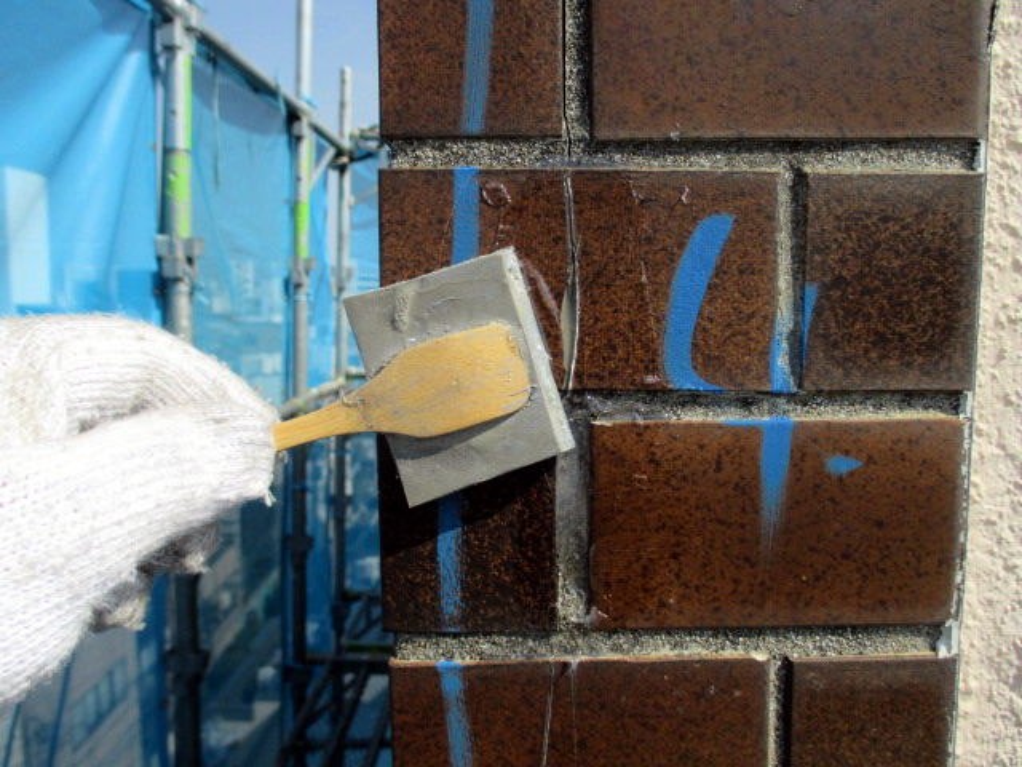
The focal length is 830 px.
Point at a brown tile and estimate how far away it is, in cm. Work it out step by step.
Position in the image: (613, 264)
Edges: (380, 197), (776, 312)
Apparent span = √((776 − 380)² + (312 − 197)²) = 412 px
Physical span ≈ 10.9 cm
Distance from the camera = focal length × physical span / apparent span = 830 × 10.9 / 412 = 22.0 cm
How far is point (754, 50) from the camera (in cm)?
21.6
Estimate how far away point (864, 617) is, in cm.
22.8
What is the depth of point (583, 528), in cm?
22.7
